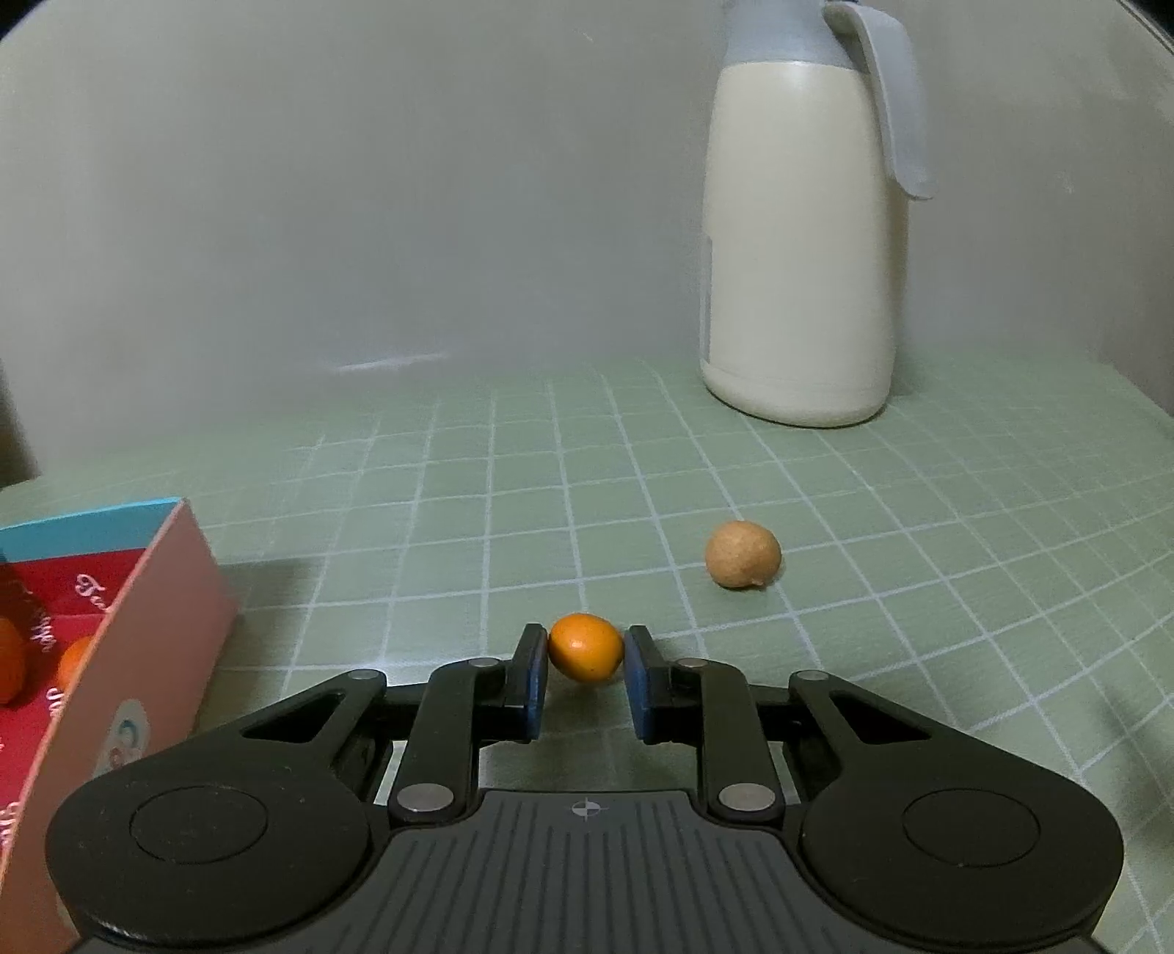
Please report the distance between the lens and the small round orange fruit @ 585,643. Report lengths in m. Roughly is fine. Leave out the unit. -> 0.14
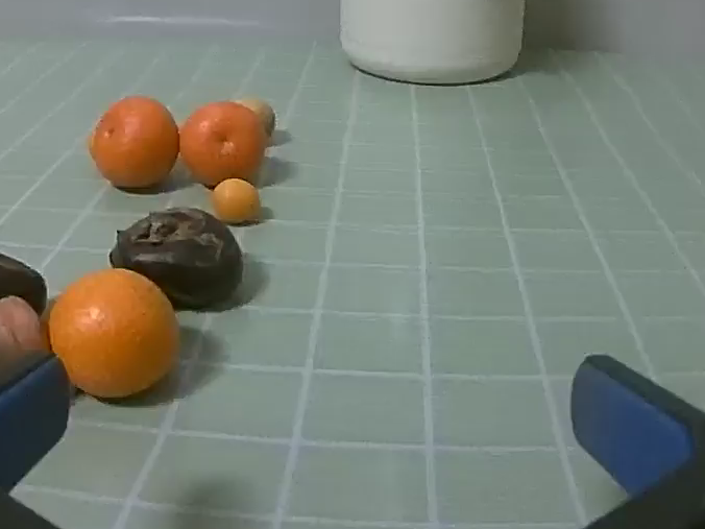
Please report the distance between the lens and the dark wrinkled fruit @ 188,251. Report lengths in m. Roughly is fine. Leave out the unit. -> 0.27
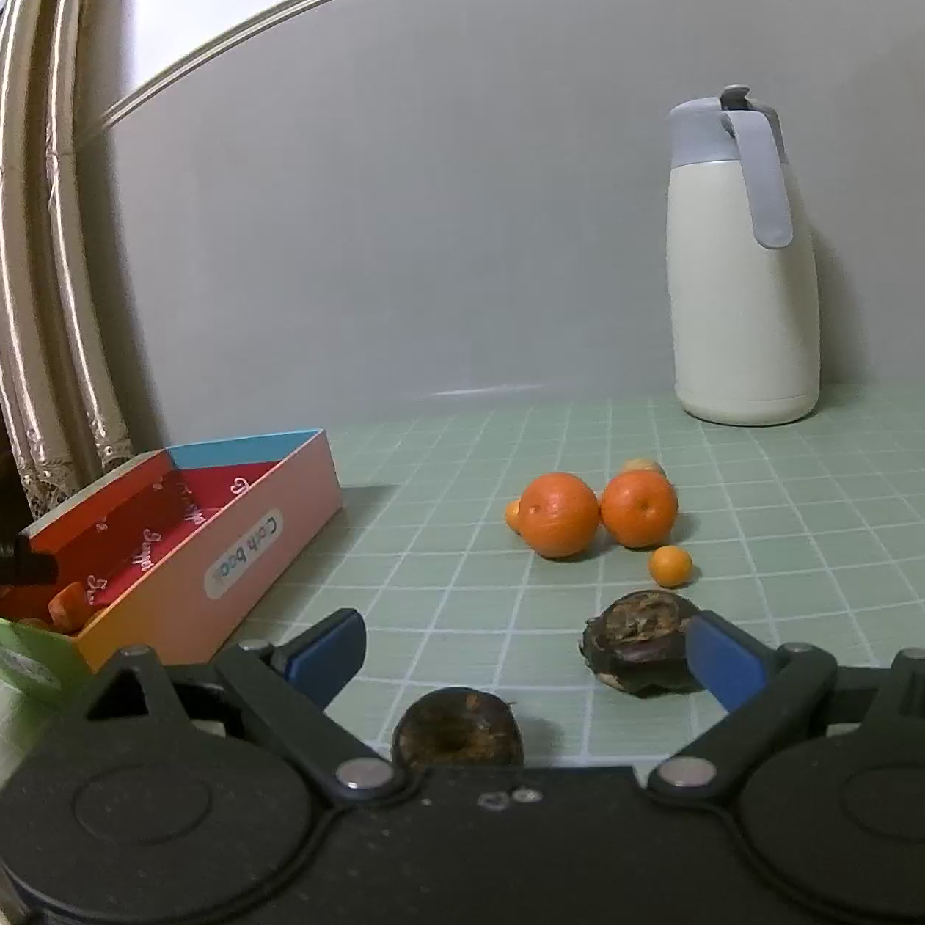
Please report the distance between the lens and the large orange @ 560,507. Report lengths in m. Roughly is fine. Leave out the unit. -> 0.27
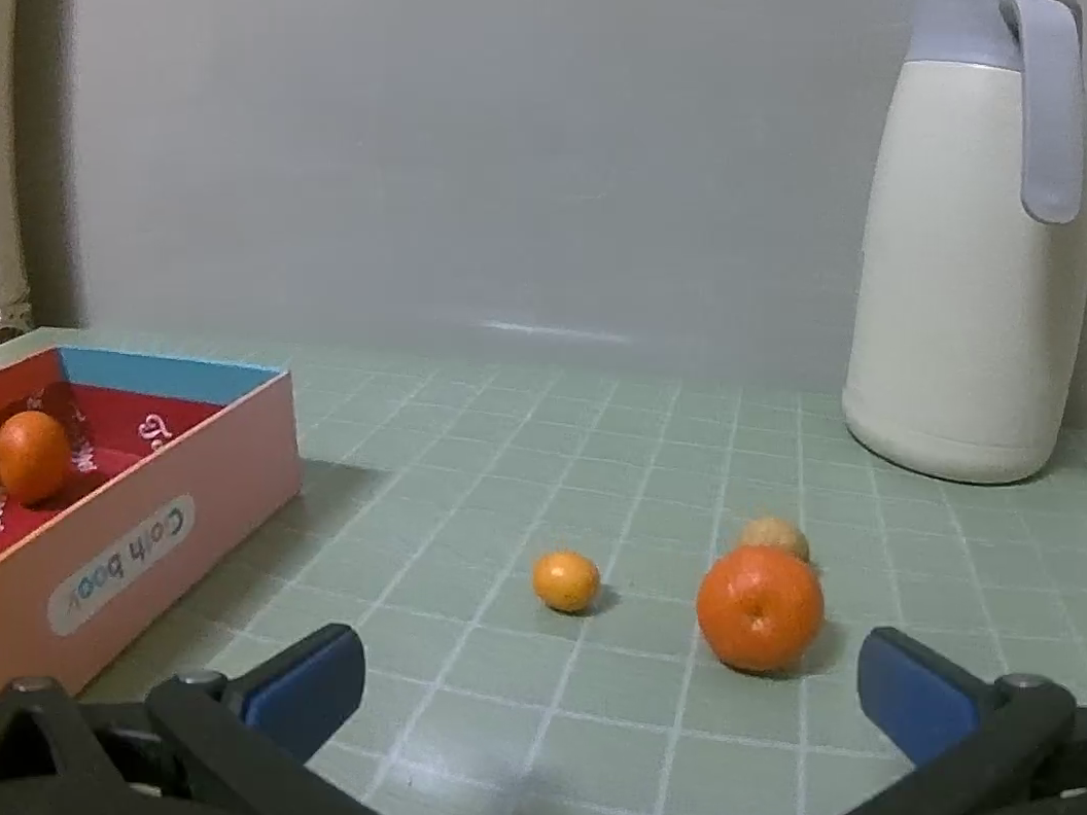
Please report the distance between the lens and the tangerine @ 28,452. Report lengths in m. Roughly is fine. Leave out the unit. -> 0.29
